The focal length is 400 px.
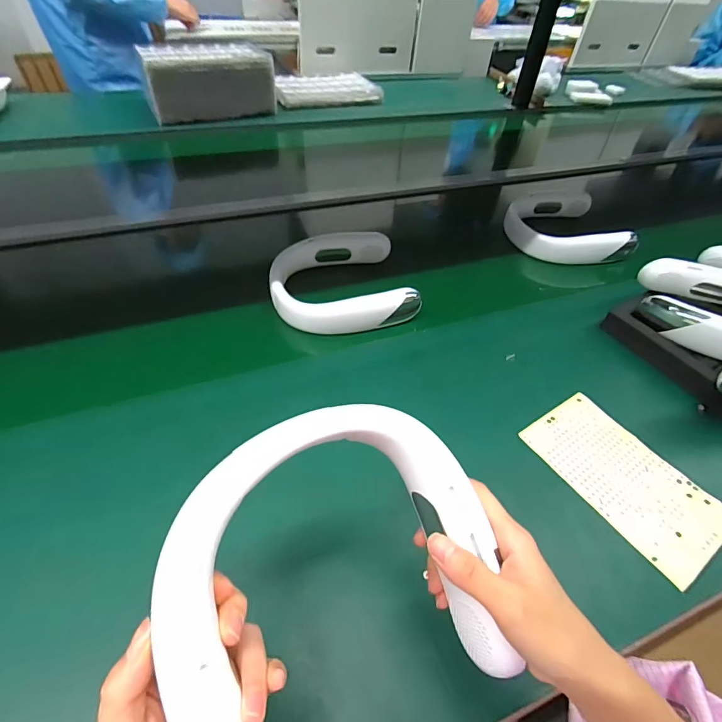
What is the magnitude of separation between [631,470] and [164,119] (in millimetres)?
1259

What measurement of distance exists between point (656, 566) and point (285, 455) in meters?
0.377

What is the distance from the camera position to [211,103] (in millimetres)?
1058

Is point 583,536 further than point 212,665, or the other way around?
point 583,536

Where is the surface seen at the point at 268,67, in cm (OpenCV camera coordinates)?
(-24.9, -78.8, 107.3)

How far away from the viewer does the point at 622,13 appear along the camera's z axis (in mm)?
1582

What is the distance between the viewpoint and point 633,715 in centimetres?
21.6

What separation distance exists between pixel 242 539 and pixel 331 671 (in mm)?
125

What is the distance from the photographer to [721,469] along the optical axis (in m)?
0.475

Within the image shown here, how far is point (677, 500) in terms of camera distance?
40.5 cm

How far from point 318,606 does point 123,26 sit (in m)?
1.686

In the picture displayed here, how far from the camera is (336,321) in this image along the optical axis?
0.558m

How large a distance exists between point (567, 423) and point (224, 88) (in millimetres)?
1145

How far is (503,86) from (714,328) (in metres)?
1.371

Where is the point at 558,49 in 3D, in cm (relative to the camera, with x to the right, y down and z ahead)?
(82.6, -130.1, 166.8)

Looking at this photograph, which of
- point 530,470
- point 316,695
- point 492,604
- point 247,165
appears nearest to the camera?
point 492,604

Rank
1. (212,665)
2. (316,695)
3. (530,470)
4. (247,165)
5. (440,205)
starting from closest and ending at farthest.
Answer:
1. (212,665)
2. (316,695)
3. (530,470)
4. (247,165)
5. (440,205)

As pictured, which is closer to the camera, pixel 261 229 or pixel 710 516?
pixel 710 516

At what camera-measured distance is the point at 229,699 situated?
0.573 ft

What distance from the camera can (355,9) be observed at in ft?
4.274

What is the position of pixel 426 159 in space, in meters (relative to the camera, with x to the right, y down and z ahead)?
(0.280, -0.866, 1.716)

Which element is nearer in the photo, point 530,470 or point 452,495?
point 452,495

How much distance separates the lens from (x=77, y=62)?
1.202m
